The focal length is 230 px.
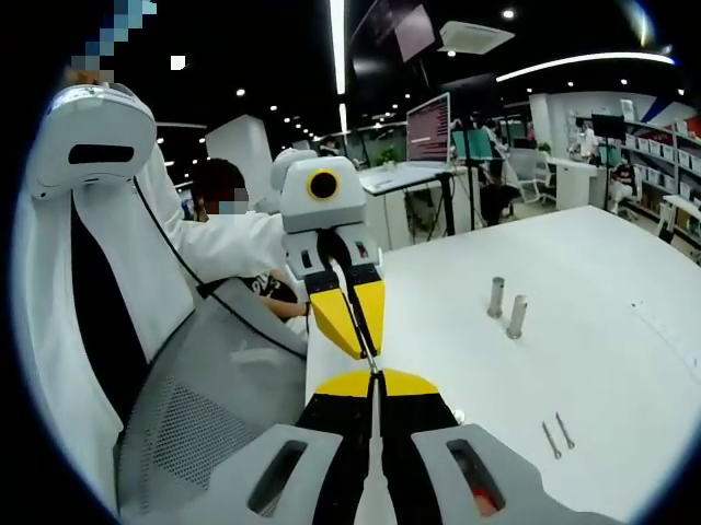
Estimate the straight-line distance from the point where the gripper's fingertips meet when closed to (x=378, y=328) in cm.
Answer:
2.8

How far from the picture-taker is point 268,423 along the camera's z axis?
0.234 m

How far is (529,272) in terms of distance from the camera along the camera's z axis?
0.393 metres

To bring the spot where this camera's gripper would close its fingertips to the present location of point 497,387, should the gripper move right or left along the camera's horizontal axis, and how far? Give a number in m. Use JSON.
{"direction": "right", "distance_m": 0.154}

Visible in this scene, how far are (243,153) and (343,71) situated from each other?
8.049ft

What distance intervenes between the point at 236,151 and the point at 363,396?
4961 millimetres

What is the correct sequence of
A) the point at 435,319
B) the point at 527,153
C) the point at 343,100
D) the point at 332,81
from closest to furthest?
the point at 435,319
the point at 527,153
the point at 332,81
the point at 343,100

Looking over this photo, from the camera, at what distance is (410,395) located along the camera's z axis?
0.082 m

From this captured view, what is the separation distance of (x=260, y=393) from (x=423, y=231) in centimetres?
216.5

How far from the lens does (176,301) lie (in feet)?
0.664

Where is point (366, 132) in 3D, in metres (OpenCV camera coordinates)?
(0.030, -3.102, 4.710)

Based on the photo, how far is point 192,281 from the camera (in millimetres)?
255

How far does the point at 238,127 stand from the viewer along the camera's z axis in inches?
136.00

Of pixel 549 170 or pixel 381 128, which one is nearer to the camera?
pixel 549 170

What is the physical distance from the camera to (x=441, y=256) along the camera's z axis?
21.06 inches

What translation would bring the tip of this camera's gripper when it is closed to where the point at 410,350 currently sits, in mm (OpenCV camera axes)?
(60, 55, 187)

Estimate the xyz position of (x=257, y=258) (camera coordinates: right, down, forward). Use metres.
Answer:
(-0.151, -0.013, 0.304)

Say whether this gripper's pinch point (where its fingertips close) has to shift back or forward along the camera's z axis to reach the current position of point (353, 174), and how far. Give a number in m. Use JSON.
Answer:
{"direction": "forward", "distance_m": 0.061}

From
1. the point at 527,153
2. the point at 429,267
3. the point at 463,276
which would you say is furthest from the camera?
the point at 527,153

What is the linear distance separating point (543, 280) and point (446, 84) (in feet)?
6.124

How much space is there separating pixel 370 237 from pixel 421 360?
0.624 feet

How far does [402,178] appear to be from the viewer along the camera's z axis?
0.676 meters

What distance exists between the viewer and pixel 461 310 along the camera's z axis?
35.9 centimetres

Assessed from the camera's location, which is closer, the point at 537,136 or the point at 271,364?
the point at 271,364

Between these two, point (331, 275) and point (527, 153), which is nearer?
point (331, 275)

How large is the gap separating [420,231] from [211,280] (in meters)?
2.124

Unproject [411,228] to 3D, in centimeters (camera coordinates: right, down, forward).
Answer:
(44.6, -38.7, 220.0)
